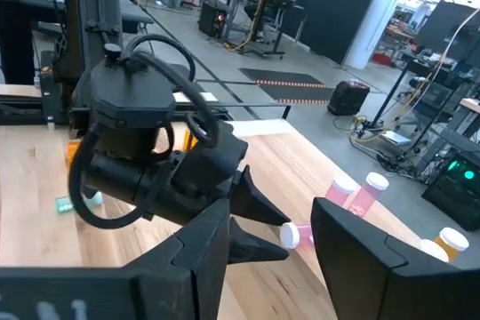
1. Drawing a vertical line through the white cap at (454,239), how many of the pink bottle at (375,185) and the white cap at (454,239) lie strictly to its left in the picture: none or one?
one
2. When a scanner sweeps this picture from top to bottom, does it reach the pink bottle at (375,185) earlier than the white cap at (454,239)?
yes
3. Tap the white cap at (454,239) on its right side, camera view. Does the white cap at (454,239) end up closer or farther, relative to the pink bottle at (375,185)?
closer
